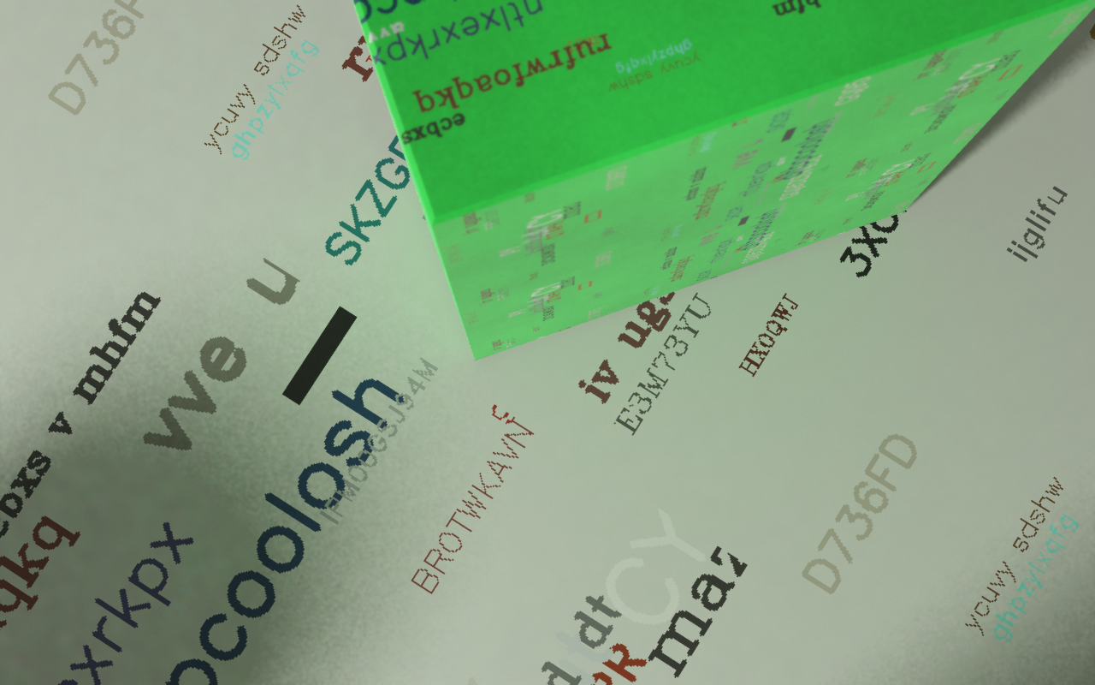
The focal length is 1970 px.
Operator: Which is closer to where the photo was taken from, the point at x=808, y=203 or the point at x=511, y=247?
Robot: point at x=511, y=247
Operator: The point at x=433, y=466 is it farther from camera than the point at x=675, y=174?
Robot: Yes.
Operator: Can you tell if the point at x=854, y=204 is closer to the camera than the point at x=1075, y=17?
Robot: No.
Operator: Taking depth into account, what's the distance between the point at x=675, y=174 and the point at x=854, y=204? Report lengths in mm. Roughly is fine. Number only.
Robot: 101
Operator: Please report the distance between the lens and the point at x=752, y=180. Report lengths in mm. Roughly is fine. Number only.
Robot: 306
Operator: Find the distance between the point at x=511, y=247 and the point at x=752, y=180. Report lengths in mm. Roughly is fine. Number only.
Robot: 41
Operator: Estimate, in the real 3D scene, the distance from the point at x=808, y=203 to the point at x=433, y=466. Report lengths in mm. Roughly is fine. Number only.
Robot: 101
